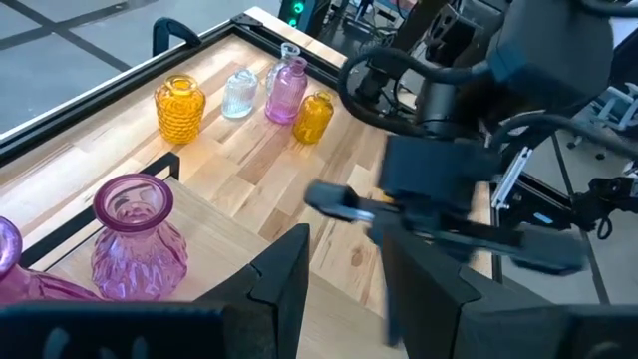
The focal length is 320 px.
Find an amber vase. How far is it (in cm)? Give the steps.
Position in the image: (180, 99)
Edge pixels: (176, 75), (186, 143)
Size in pixels = √((186 - 176)² + (143 - 75)²) = 69 px
True size ≈ 10.6 cm
Depth = focal length × true size / size in pixels = 320 × 10.6 / 69 = 49.2 cm
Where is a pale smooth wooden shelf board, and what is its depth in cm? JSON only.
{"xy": [342, 329], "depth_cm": 28.2}
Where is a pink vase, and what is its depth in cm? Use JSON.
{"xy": [138, 259], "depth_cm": 18.9}
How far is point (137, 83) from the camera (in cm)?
56.6
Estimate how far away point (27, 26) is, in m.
1.769
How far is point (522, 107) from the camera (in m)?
0.188
